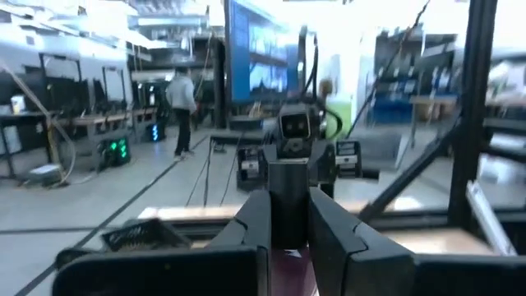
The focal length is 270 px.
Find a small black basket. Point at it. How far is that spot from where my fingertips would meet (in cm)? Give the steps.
Where the fingertips would meet: pixel (289, 197), depth ≈ 11.0 cm
Small black basket: pixel (150, 234), depth ≈ 53.7 cm
Forward = object depth − fingertip depth = 53.7 − 11.0 = 42.7 cm
Right of the fingertips ≈ -24.2 cm
Down from the fingertips ≈ 15.1 cm
Distance = √(forward² + right² + down²) = √(42.7² + (-24.2)² + 15.1²) = 51.4 cm
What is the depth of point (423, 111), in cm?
478.6
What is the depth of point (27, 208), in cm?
280.0
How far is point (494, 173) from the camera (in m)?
3.15
